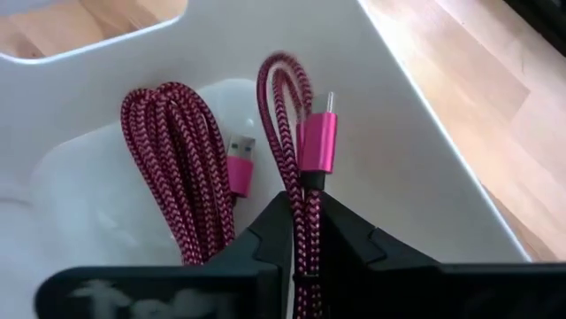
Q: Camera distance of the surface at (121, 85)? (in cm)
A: 11.8
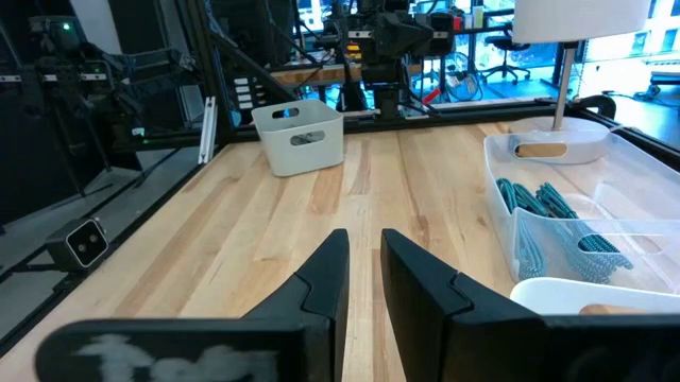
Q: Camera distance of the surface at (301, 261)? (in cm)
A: 37.2
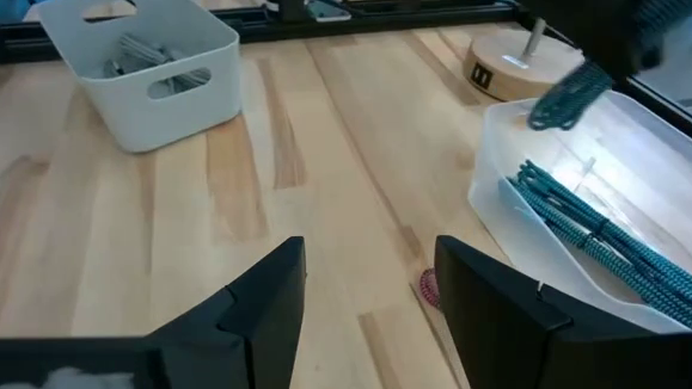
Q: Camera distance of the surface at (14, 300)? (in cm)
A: 25.5
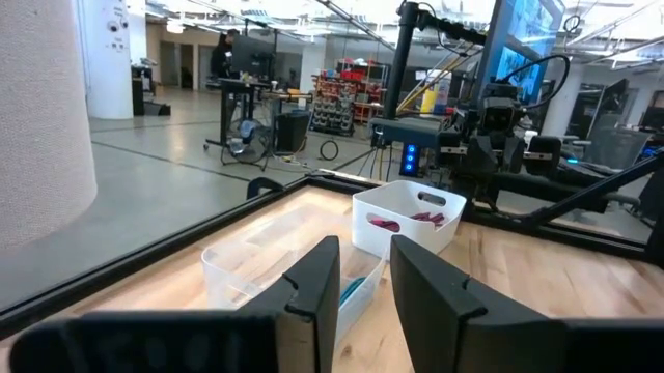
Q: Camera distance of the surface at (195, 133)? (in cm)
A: 392.3
